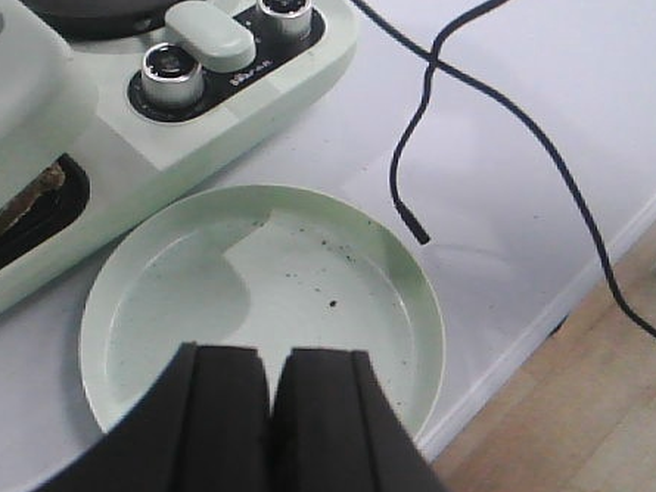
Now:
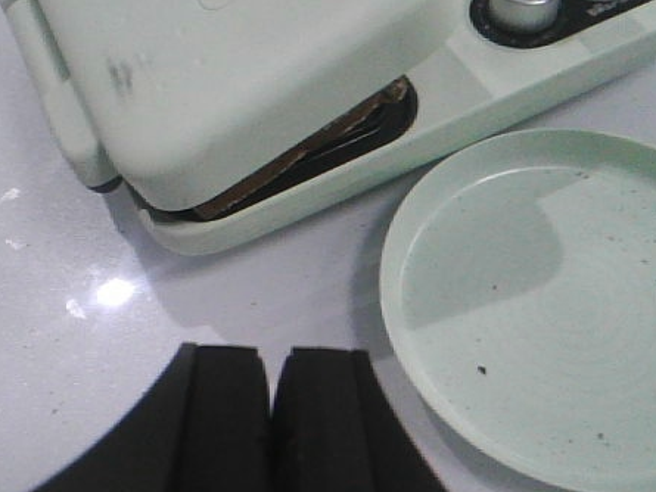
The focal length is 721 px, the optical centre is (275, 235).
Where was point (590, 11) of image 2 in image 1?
[232, 81]
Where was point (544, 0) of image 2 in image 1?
[187, 77]
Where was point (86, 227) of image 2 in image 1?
out of view
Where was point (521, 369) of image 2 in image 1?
hidden
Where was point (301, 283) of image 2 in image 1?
[8, 381]
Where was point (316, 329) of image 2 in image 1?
[28, 424]
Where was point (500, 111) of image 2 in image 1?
[169, 180]
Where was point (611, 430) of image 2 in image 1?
hidden
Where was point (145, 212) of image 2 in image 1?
out of view
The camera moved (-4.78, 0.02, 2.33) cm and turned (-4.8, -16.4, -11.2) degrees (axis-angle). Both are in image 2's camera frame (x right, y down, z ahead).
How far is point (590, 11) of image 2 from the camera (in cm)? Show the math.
In image 1: (232, 81)
Lens distortion: small
Corrected for the turn = (232, 81) rotated by (4.8, 16.4, 11.2) degrees = (481, 26)
Disparity in x = 481 - 590 = -109 px
Pixels from centre = 481 - 275 = 206 px
Depth = (focal length · move right - pixels from centre · move ahead) / disparity = (721 · (-4.78) - 206 · 2.33) / (-109) = (-3446.38 - 479.98) / (-109) = -3926.36 / (-109) = 36.0 cm
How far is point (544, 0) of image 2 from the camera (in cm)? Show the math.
In image 1: (187, 77)
Lens distortion: small
Corrected for the turn = (187, 77) rotated by (4.8, 16.4, 11.2) degrees = (434, 16)
Disparity in x = 434 - 544 = -110 px
Pixels from centre = 434 - 275 = 159 px
Depth = (focal length · move right - pixels from centre · move ahead) / disparity = (721 · (-4.78) - 159 · 2.33) / (-110) = (-3446.38 - 370.47) / (-110) = -3816.85 / (-110) = 34.7 cm
